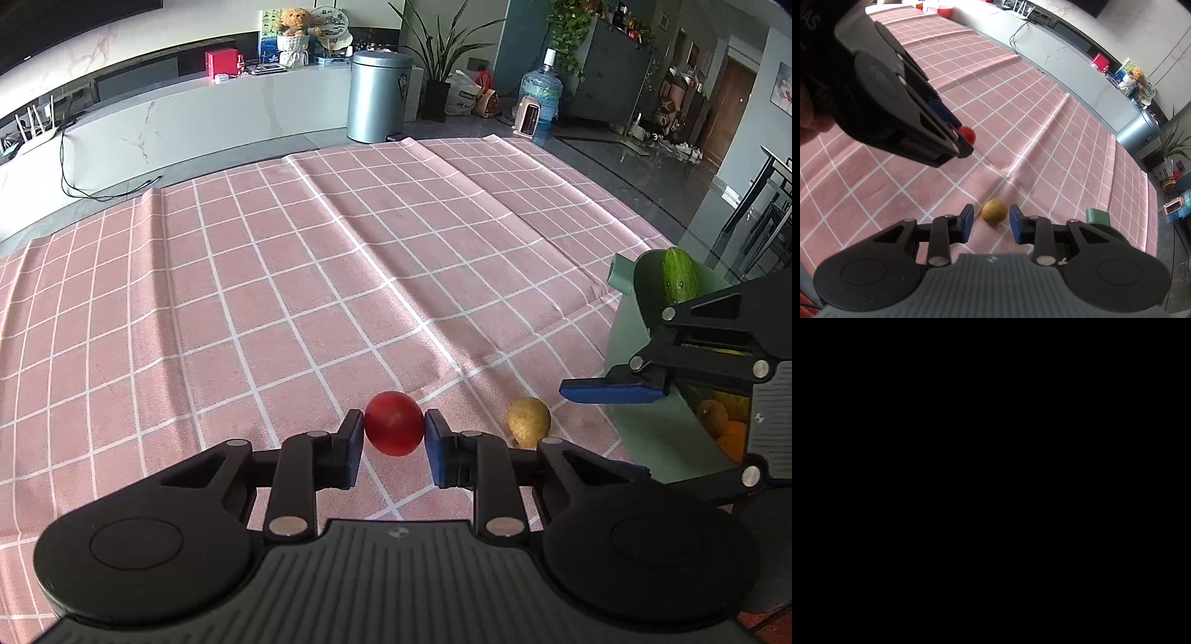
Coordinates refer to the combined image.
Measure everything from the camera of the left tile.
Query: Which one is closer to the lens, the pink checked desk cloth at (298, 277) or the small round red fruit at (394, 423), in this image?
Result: small round red fruit
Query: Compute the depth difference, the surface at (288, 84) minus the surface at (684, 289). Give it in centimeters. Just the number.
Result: 104.0
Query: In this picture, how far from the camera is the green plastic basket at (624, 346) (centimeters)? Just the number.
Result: 18.1
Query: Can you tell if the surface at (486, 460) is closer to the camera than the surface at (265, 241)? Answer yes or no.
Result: yes
